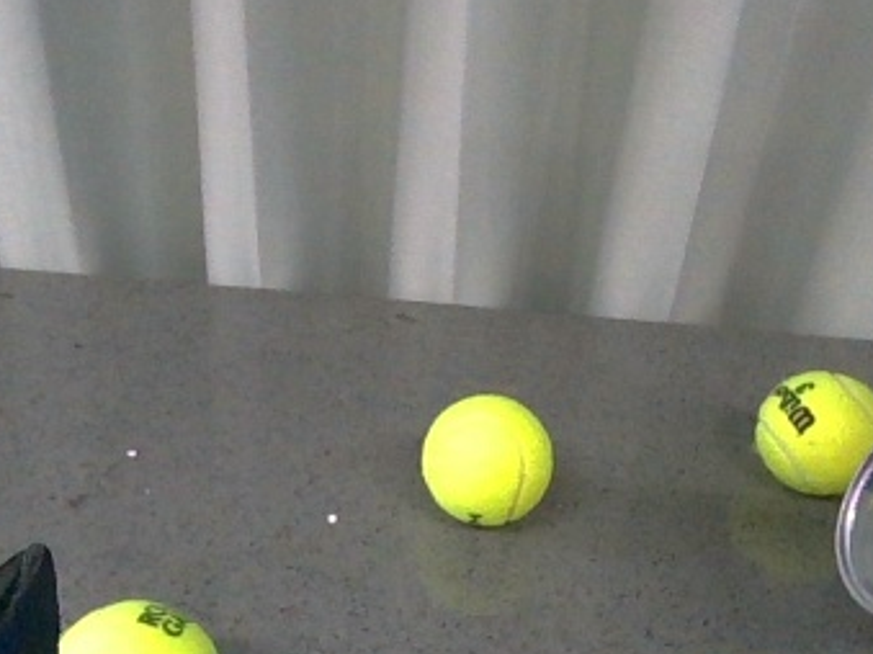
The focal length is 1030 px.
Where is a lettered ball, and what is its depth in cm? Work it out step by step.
Position in the image: (820, 426)
Edge pixels: (780, 480), (852, 377)
Size in pixels = √((852 − 780)² + (480 − 377)²) = 126 px
True size ≈ 6.9 cm
Depth = focal length × true size ÷ size in pixels = 1030 × 6.9 ÷ 126 = 56.4 cm
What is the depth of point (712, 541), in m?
0.531
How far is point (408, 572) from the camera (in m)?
0.498
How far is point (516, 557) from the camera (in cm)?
51.2
